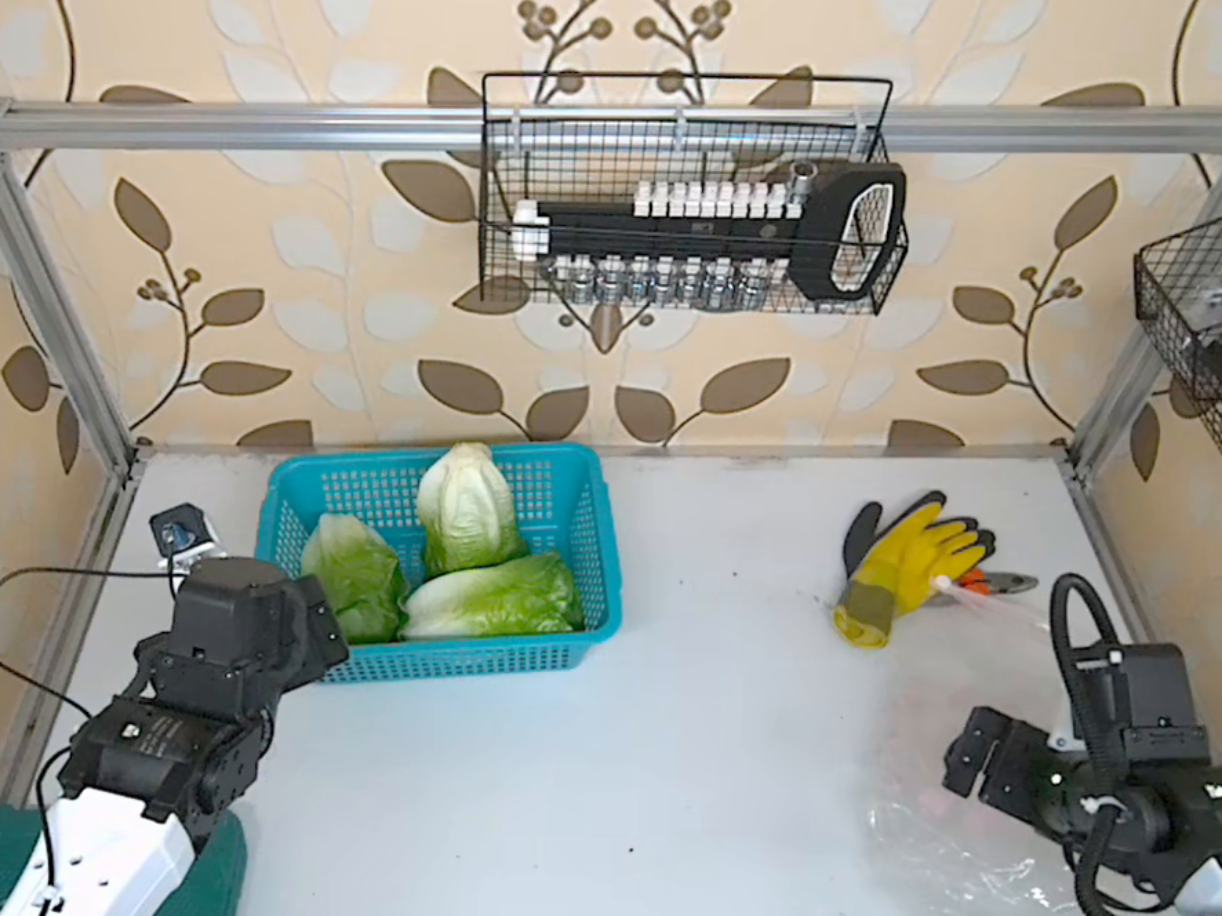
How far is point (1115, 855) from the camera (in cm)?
70.5
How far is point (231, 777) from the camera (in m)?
0.547
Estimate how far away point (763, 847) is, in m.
0.909
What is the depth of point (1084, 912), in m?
0.516
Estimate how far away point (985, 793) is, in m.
0.714
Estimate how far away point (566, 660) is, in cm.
100.2
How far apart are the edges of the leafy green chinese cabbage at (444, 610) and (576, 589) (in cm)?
12.9
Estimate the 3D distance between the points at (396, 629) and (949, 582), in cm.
57.7
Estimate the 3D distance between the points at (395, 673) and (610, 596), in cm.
27.7
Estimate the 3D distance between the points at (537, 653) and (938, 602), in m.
0.429
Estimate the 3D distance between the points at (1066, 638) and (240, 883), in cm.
69.9
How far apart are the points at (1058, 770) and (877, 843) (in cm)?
24.2
